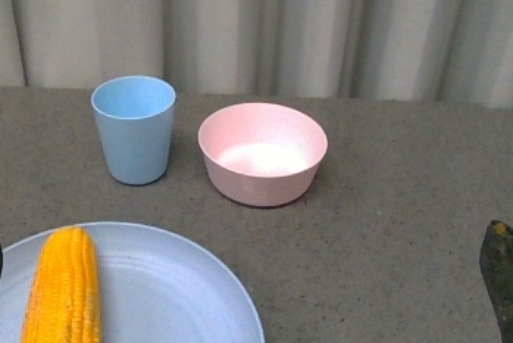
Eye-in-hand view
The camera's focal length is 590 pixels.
Should a centred tool travel away from or towards the right side of the frame to grab the corn?
Answer: away from
Splitting the photo down the middle, which half would be wrong to throw away if the corn is needed, left or right?
Answer: left
